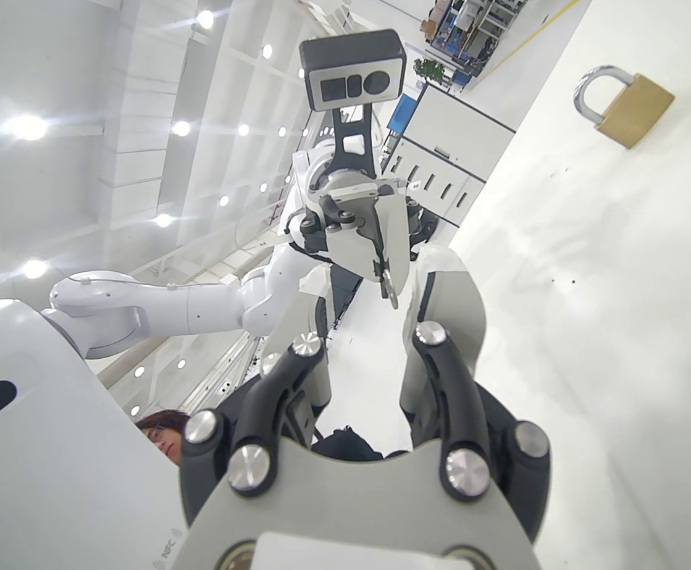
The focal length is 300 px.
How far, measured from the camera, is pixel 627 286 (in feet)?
0.553

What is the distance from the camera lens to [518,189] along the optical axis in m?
0.369

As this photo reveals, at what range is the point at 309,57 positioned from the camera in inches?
7.04

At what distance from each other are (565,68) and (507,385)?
17.79 inches

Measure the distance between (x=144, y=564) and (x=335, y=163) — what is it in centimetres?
44.0

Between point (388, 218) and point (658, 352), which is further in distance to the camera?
point (388, 218)

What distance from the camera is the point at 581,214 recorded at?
0.777 feet

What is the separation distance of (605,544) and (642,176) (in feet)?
0.731

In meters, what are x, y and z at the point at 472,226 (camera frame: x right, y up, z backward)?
(0.209, 0.097, -0.477)

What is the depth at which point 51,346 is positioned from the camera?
13.95 inches

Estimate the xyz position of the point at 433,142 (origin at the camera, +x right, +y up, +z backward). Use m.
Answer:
(0.568, 0.916, -1.821)

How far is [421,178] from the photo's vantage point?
1.910m

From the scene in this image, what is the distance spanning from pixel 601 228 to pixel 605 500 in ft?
0.579

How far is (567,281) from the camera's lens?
221mm

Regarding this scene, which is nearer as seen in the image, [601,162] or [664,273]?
[664,273]

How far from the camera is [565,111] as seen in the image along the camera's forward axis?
0.333 metres

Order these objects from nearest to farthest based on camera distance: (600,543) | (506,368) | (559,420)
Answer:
(600,543)
(559,420)
(506,368)
